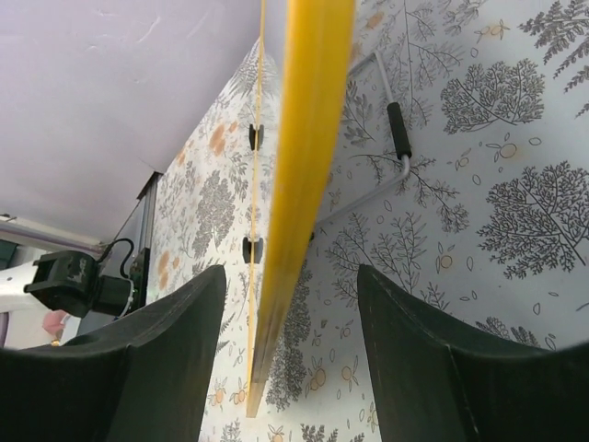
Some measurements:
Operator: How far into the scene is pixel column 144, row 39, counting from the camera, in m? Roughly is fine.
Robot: 0.61 m
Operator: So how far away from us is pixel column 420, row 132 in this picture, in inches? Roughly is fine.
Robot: 10 in
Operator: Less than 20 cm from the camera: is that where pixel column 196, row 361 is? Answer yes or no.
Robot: yes
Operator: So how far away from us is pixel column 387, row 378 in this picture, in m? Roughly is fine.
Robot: 0.10 m
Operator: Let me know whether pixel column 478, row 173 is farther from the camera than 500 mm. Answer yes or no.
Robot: no
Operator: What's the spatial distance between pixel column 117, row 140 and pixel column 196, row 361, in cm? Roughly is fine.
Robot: 74 cm
